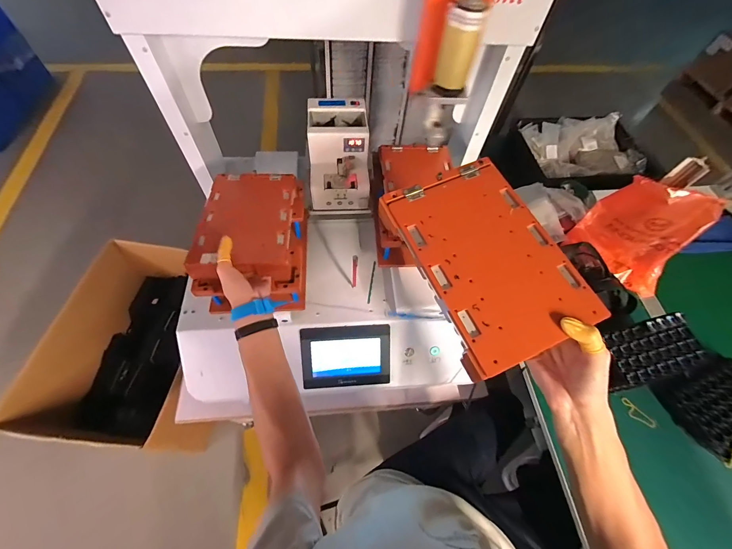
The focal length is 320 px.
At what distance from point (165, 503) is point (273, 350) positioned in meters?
1.186

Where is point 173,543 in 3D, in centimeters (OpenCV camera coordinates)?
(-69.9, 97.8, 115.3)

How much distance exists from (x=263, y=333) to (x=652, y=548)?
1.769 feet

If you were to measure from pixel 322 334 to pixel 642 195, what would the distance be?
0.719 m

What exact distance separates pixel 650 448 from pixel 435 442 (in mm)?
393

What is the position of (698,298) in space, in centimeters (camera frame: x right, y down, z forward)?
(97.6, 6.9, 93.2)

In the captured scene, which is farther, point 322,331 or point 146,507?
point 146,507

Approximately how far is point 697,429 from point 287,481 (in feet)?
2.407

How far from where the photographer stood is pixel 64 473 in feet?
3.316

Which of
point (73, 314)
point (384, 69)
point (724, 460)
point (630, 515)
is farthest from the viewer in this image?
point (384, 69)

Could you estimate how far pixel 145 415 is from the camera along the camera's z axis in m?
1.071

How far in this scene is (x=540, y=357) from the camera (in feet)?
1.278

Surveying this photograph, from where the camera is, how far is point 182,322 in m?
0.679

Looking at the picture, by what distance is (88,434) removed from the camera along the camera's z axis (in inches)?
38.92

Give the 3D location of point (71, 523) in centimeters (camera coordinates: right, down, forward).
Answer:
(-93.0, 78.6, 100.3)

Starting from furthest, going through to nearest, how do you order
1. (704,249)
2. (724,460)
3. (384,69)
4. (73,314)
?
1. (384,69)
2. (73,314)
3. (704,249)
4. (724,460)

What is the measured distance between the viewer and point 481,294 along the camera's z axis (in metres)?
0.358

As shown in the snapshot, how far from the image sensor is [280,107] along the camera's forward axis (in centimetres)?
189.8

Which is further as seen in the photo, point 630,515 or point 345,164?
point 345,164

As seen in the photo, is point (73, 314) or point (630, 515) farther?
point (73, 314)

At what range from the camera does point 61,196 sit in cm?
166.8

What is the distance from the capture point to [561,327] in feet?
1.111

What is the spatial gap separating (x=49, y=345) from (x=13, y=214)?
1.031 metres
